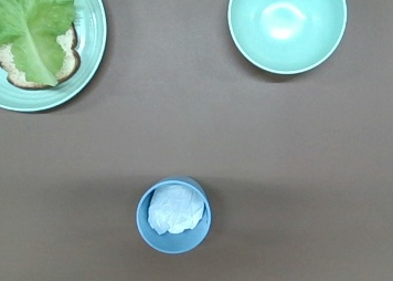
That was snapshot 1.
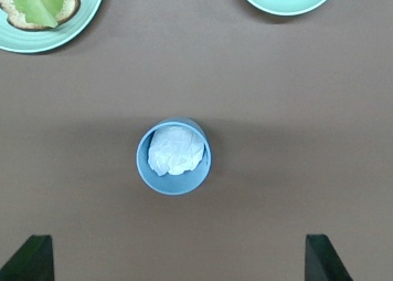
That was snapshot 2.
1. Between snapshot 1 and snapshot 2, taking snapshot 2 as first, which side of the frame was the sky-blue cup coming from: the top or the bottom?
The top
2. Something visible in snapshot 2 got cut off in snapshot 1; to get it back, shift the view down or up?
Down
